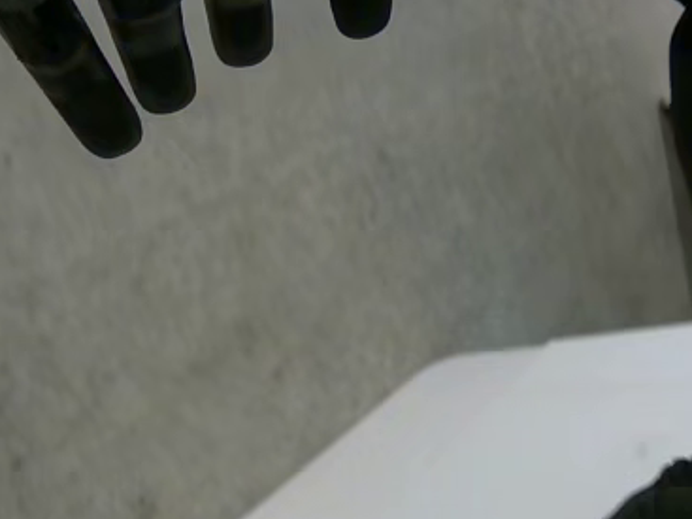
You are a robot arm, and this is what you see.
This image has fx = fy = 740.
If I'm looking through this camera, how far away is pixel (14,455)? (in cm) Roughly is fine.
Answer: About 59 centimetres
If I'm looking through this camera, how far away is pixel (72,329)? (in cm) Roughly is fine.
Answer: About 65 centimetres
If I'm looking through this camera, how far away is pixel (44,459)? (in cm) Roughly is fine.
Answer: About 61 centimetres
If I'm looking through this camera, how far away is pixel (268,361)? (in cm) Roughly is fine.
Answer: About 78 centimetres
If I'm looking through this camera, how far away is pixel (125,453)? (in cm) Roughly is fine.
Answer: About 65 centimetres
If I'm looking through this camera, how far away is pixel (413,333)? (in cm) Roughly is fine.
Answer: About 94 centimetres
